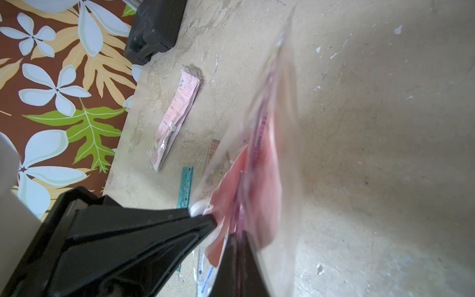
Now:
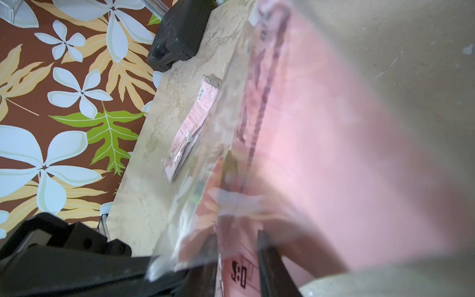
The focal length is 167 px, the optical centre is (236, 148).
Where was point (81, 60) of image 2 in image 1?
[52, 55]
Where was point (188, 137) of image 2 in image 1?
[171, 126]
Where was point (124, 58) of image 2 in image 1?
[99, 52]
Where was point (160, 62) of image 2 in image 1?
[138, 54]
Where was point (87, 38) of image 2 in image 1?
[57, 31]
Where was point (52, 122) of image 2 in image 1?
[27, 122]
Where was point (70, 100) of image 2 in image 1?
[45, 98]
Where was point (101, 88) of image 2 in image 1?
[78, 84]
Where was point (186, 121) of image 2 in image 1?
[168, 112]
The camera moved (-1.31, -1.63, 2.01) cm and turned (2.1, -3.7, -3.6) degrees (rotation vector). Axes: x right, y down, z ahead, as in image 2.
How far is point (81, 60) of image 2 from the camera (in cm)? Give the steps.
Match in image 1: (52, 55)
Lens distortion: small, but non-square pixels can throw off triangulation
Depth by eye ≈ 50.6 cm
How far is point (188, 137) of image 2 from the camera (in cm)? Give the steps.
Match in image 1: (171, 126)
Lens distortion: small
Without the rotation = (171, 126) rotated by (-2.1, 3.7, 3.6) degrees = (185, 129)
Shift in y = 129 − 137 = -8 px, too small to triangulate
Depth by eye ≈ 33.8 cm
